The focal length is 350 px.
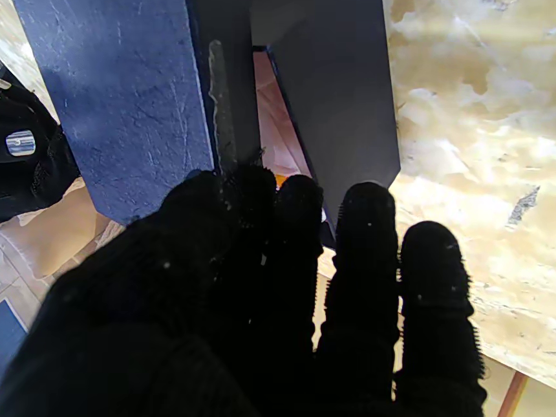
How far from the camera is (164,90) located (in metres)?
0.127

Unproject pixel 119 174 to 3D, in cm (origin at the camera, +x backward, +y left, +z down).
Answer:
(-17.1, 8.0, -1.7)

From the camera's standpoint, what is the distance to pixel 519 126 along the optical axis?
0.175 m

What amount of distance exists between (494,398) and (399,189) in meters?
0.274

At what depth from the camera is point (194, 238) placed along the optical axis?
8.1 cm

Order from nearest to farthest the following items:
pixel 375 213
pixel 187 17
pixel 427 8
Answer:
pixel 187 17 → pixel 375 213 → pixel 427 8

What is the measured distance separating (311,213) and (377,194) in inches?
0.94

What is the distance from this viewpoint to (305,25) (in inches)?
5.19

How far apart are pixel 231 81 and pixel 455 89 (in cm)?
11.6

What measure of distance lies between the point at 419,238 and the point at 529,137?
10.1 centimetres

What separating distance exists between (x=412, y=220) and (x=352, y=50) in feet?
0.513

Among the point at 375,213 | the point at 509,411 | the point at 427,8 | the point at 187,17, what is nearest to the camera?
the point at 187,17

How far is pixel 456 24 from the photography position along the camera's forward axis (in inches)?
6.23

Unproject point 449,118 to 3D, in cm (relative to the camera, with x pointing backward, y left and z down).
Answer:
(-19.4, -8.9, -4.7)

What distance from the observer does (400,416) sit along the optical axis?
88 millimetres

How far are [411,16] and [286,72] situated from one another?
0.078 metres

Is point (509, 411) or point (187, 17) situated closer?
point (187, 17)

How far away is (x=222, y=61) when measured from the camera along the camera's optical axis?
4.70 inches

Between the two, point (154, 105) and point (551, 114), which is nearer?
point (154, 105)

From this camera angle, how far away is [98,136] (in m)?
0.166

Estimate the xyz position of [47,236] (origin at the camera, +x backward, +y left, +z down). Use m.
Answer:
(-0.684, 0.473, 0.057)

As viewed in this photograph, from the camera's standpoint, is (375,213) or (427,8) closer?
(375,213)

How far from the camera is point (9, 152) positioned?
19.4cm
